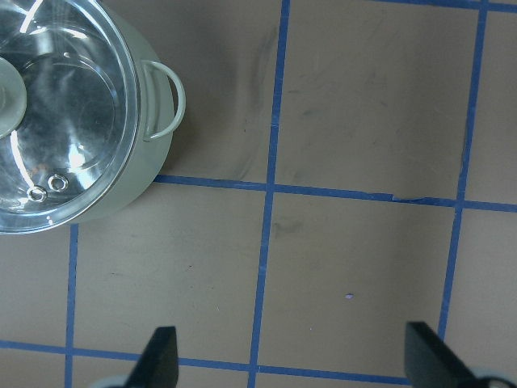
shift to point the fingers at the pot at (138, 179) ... 14 cm to the left; 5 cm up
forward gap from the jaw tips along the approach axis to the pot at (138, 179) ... 23 cm
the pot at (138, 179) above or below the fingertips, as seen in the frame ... above
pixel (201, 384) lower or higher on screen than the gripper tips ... lower
